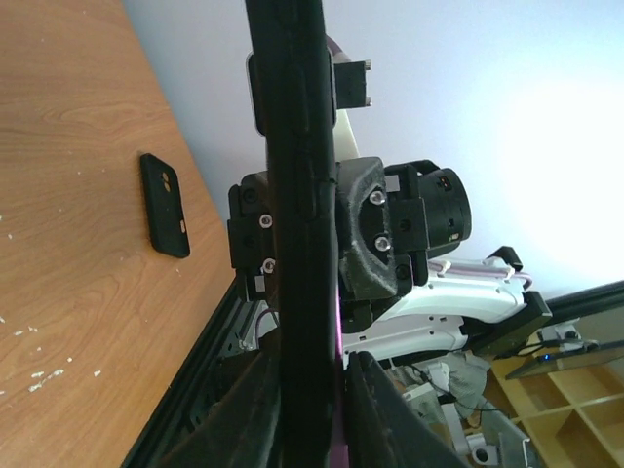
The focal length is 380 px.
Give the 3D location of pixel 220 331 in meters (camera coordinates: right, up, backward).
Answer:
(-0.136, -0.148, -0.588)

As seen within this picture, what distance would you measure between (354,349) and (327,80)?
0.45m

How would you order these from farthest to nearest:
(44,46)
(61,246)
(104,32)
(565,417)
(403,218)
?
1. (565,417)
2. (104,32)
3. (44,46)
4. (61,246)
5. (403,218)

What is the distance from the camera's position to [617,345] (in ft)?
2.17

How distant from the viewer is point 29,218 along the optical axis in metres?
0.33

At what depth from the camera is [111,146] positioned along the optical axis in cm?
48.3

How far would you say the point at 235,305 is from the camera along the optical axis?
0.67m

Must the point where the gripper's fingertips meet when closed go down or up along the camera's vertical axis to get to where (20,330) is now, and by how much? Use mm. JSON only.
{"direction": "down", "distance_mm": 39}

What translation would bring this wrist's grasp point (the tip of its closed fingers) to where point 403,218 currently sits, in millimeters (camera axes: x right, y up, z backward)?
(48, 43, -104)

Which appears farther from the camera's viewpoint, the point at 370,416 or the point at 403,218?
the point at 403,218

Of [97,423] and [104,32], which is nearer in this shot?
[97,423]

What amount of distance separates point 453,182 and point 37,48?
454 mm

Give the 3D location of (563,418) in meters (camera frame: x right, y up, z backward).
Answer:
(2.139, -1.544, -3.173)

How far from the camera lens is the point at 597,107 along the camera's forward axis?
66.9 cm

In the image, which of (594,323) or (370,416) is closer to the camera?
(370,416)

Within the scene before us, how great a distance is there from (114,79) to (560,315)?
35.65 inches

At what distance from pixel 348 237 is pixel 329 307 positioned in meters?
0.04

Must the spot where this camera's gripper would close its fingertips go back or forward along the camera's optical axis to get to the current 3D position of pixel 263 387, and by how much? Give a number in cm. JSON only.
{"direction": "back", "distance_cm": 2.0}

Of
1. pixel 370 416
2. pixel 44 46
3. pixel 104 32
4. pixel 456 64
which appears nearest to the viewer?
pixel 370 416

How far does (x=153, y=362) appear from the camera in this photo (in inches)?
16.77

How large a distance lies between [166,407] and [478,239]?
2.062 ft

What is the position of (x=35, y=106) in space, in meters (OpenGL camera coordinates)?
(-0.276, 0.130, -0.381)

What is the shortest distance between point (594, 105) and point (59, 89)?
82.5cm

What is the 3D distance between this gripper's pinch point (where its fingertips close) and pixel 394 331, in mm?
407

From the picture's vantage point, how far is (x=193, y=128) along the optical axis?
73.3cm

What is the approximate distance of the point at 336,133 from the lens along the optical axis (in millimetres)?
200

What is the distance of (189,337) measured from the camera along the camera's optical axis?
1.673 feet
